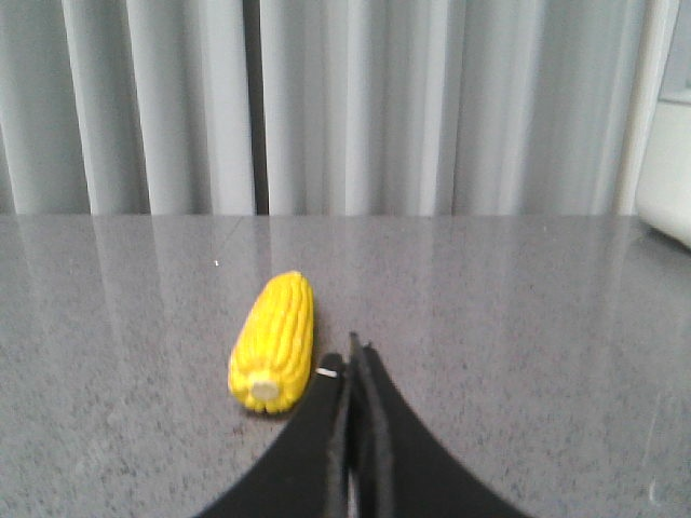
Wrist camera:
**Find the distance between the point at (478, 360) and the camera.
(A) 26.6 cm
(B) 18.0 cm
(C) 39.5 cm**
(C) 39.5 cm

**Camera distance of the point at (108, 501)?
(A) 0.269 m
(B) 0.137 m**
(A) 0.269 m

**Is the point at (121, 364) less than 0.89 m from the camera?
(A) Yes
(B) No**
(A) Yes

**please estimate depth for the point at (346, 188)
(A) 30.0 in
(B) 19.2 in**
(A) 30.0 in

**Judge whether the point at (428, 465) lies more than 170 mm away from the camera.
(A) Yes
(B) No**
(B) No

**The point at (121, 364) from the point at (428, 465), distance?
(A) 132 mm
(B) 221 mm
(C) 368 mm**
(C) 368 mm

